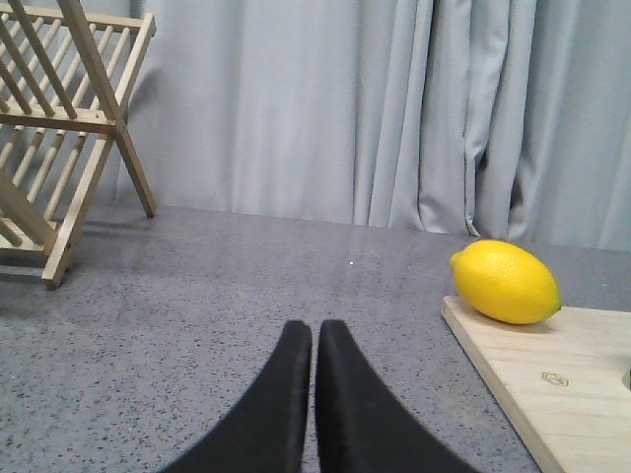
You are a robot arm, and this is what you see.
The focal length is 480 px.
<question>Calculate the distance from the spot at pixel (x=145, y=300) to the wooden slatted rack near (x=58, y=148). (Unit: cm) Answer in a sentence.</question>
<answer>The estimated distance from the wooden slatted rack near (x=58, y=148) to the spot at pixel (x=145, y=300) is 21.9cm.</answer>
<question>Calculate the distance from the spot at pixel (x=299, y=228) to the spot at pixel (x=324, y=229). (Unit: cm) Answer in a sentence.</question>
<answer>The estimated distance from the spot at pixel (x=324, y=229) to the spot at pixel (x=299, y=228) is 4.0cm.</answer>
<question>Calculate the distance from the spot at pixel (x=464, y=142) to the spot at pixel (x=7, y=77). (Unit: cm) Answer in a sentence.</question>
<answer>The estimated distance from the spot at pixel (x=7, y=77) to the spot at pixel (x=464, y=142) is 58.4cm.</answer>
